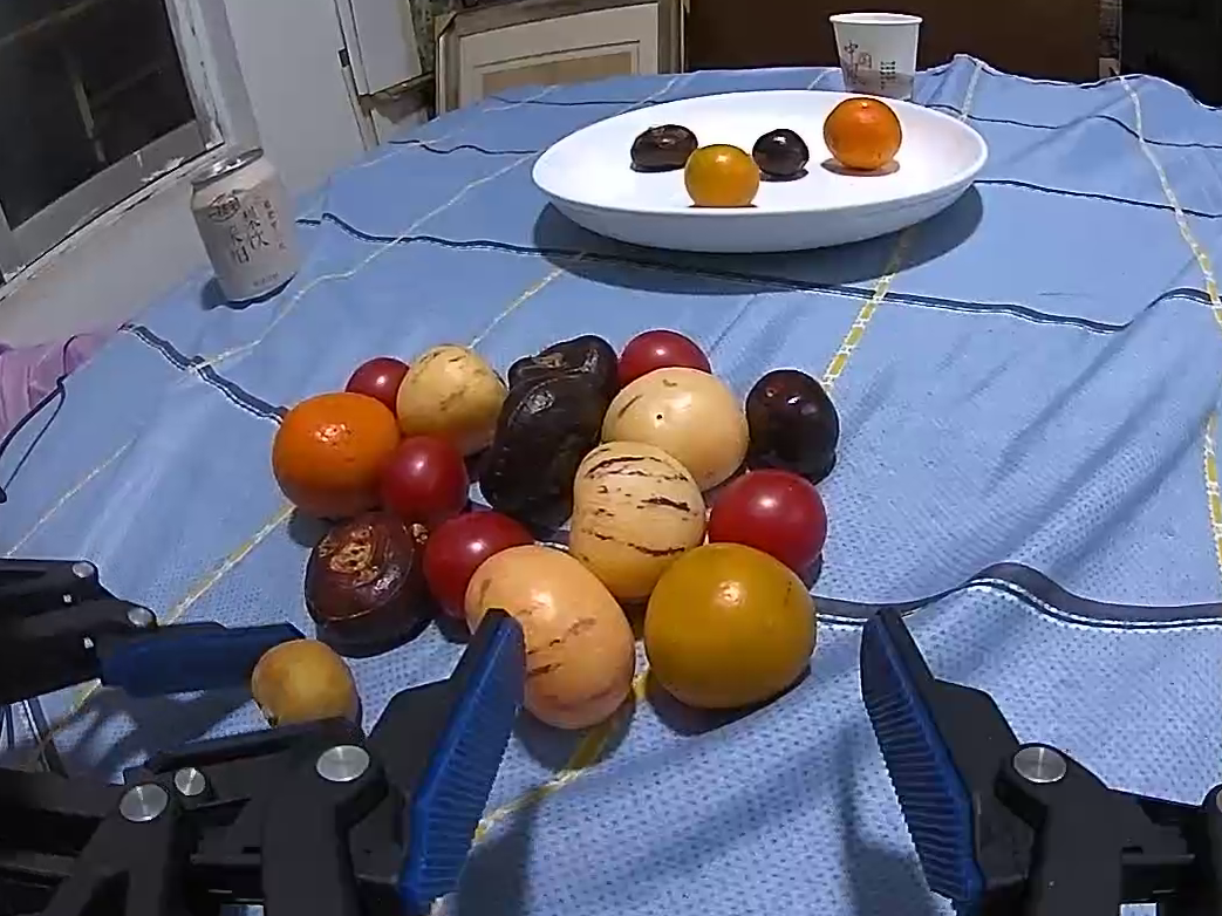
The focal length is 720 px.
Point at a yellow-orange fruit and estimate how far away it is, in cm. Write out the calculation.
Location: (730, 624)
Endpoints: (644, 626), (816, 626)
Apparent size = 816 - 644 = 172 px
True size ≈ 3.6 cm
Distance from the camera = focal length · true size / apparent size = 720 · 3.6 / 172 = 15.1 cm
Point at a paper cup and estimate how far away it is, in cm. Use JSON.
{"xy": [876, 54], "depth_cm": 48.5}
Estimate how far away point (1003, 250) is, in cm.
32.3
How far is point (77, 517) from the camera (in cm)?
24.1
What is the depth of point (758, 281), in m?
0.319
